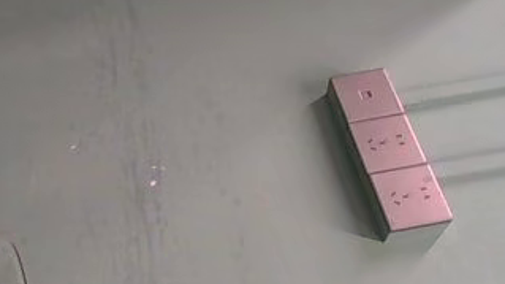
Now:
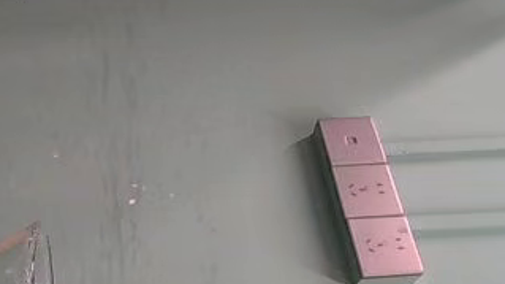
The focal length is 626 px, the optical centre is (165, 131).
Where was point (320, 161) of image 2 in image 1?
[337, 119]
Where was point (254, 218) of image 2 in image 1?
[276, 184]
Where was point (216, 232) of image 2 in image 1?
[239, 203]
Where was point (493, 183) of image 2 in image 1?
out of view
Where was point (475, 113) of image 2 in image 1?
[492, 50]
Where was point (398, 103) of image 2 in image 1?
[410, 51]
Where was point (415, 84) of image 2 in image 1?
[427, 29]
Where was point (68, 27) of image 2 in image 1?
[71, 18]
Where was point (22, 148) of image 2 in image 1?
[40, 144]
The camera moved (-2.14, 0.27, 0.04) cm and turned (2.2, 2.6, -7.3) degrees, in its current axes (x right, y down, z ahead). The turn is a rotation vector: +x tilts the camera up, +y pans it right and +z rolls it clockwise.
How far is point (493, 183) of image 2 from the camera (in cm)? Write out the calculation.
Same point in image 1: out of view, so can't triangulate
Depth ≈ 94.1 cm
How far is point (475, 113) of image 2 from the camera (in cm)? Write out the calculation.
Same point in image 1: (492, 50)
Lens distortion: small
With the camera's turn undone = (492, 50) rotated by (-2.2, -2.6, 7.3) degrees = (462, 115)
Parallax in x = 462 - 475 = -13 px
Pixels from centre = 462 - 165 = 297 px
Depth = (focal length * move right - pixels from centre * move ahead) / parallax = (626 * (-2.14) - 297 * 0.04) / (-13) = (-1339.64 - 11.88) / (-13) = -1351.52 / (-13) = 104.0 cm
